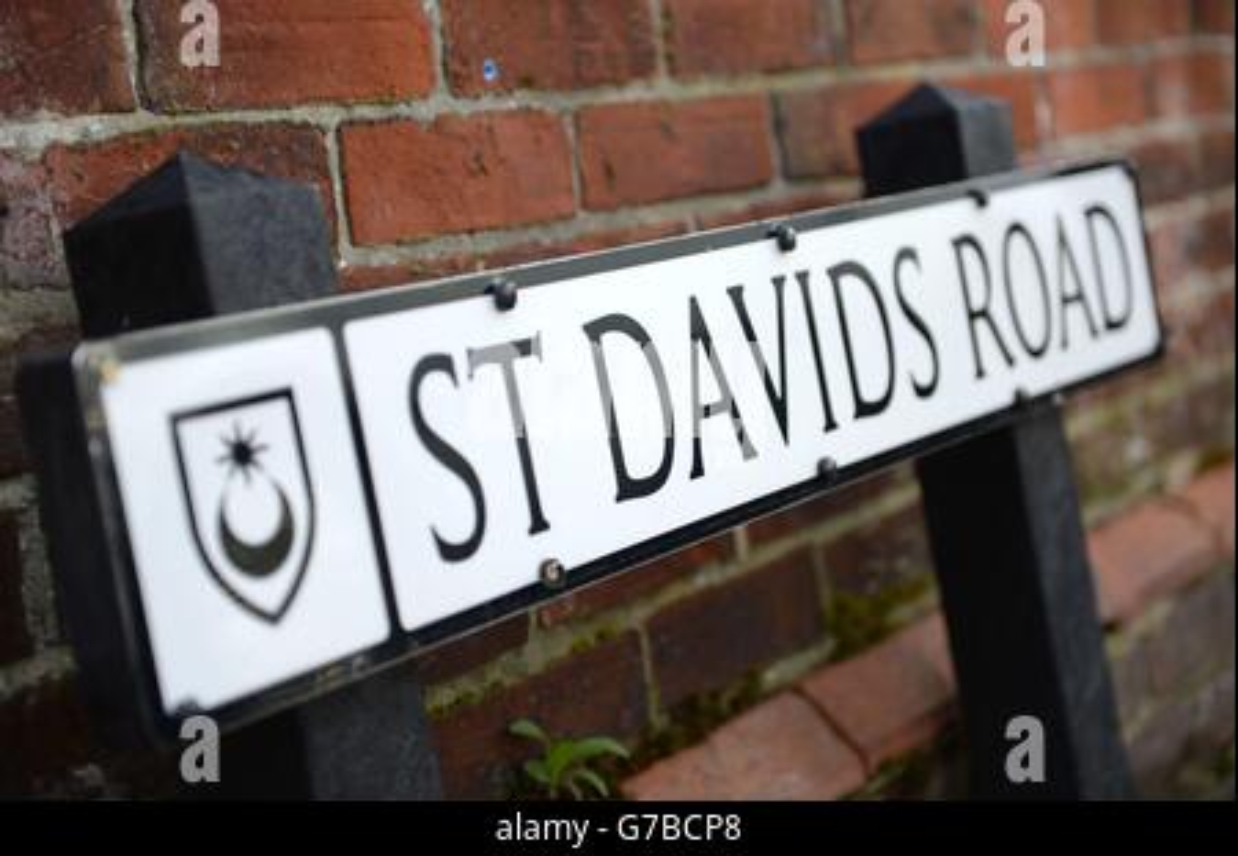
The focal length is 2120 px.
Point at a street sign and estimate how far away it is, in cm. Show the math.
Location: (568, 419)
Opposite edges: (114, 551), (1145, 254)
Span in the image = √((1145 − 114)² + (551 − 254)²) = 1073 px
Actual span ≈ 60.0 cm
Depth = focal length × actual span ÷ span in the image = 2120 × 60.0 ÷ 1073 = 118.5 cm
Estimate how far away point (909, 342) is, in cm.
142.7
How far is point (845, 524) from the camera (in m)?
1.791
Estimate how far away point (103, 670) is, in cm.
102.4
